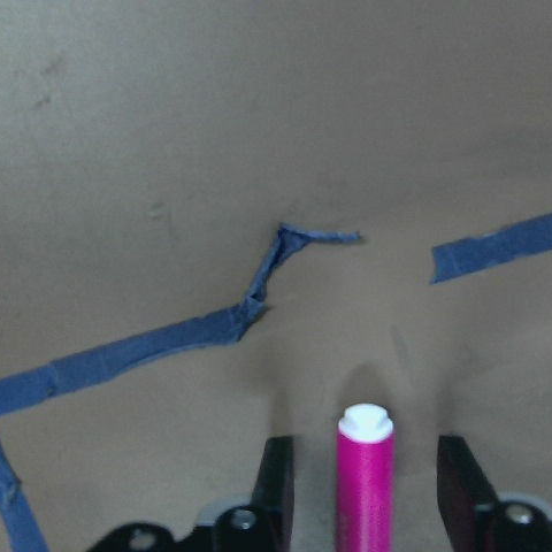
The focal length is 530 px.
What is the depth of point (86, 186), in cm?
14.0
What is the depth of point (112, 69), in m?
0.136
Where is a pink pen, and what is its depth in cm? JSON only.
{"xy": [365, 457], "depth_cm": 13.9}
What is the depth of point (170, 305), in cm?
14.6
